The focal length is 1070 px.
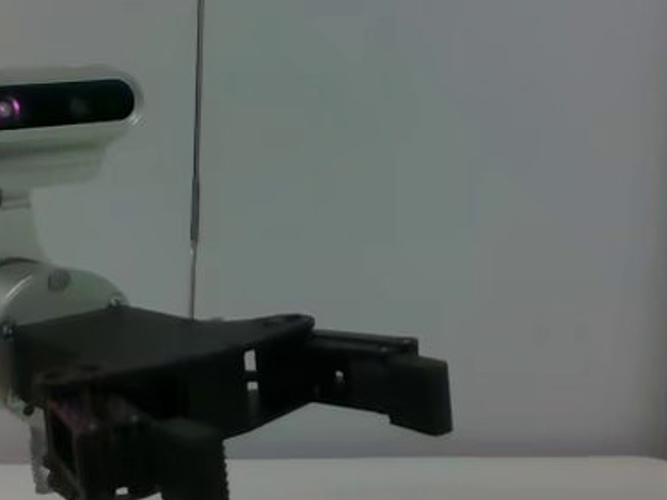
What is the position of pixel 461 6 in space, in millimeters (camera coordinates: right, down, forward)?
(91, -174, 773)

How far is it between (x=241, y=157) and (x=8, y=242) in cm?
37.8

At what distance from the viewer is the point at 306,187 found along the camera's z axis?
0.773m

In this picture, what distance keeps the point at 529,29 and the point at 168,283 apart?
318 millimetres

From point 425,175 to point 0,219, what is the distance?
0.447 meters

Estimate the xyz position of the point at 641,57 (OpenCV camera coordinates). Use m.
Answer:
(0.225, -0.141, 0.809)

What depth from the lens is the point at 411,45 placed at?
77.0cm

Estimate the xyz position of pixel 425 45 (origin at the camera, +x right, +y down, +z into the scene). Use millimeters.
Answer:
(66, -146, 772)

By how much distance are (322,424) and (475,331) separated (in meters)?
0.134

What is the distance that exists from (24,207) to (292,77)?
1.264 feet

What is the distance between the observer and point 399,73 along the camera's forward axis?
0.772 m

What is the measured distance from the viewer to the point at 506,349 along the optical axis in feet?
2.723

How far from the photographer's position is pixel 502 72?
788mm

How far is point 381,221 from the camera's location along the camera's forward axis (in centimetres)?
79.0

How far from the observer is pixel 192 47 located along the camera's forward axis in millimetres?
735

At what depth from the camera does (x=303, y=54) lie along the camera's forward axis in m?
0.754

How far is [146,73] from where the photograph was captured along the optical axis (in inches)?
28.80

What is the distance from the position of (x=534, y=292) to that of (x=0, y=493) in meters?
0.409
